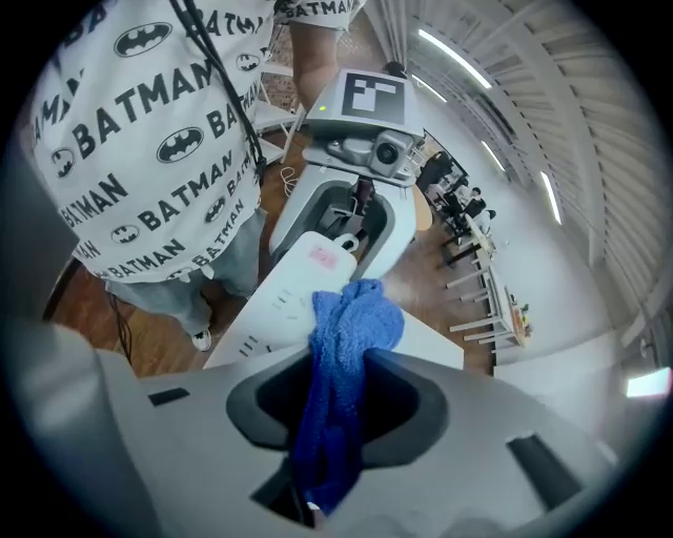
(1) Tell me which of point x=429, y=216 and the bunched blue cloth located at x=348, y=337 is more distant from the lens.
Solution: Point x=429, y=216
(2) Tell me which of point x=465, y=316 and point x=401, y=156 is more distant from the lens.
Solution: Point x=465, y=316
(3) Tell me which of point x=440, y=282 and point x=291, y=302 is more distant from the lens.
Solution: Point x=440, y=282
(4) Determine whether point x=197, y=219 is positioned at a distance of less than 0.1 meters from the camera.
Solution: Nope
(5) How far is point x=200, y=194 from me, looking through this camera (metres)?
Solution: 0.125 meters
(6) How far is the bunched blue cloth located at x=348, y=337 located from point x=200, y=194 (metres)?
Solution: 0.192 meters
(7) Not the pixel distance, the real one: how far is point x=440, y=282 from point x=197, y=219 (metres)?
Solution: 2.799 meters
